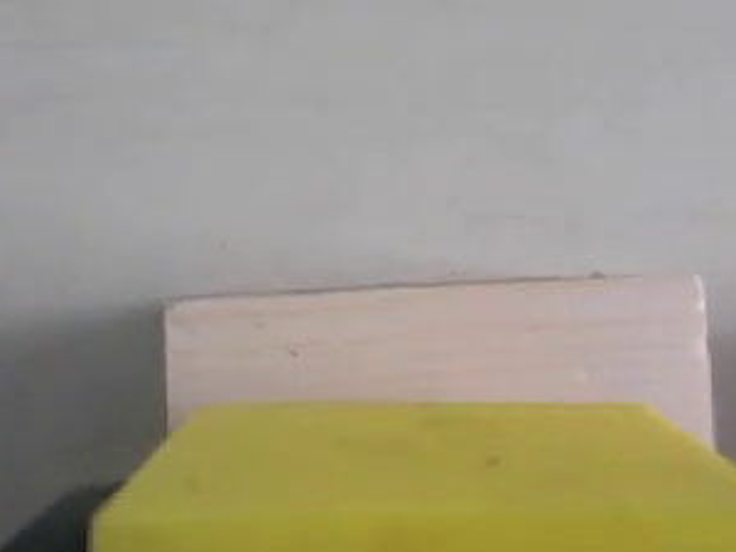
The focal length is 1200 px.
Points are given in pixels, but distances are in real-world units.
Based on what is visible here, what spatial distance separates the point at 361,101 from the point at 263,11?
0.027 metres

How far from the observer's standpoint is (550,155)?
25.5cm

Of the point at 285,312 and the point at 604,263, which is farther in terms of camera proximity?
the point at 604,263

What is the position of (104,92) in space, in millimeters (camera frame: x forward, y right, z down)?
(248, -53, -37)

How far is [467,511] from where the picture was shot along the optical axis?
0.102 m

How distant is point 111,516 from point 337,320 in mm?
73

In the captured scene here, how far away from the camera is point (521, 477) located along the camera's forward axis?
0.381 feet

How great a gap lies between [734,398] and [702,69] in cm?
7.2

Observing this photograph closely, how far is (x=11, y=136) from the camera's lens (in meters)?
0.246

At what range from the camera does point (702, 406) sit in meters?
0.176

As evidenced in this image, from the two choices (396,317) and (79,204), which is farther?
(79,204)

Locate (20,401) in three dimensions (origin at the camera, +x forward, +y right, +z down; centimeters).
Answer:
(24.6, -6.9, 2.5)

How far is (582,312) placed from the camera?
17.5 cm

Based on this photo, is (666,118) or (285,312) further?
(666,118)

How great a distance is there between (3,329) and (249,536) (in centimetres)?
15.8

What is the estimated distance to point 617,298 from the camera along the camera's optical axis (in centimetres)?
17.6

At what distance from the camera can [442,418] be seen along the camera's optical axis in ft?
0.515
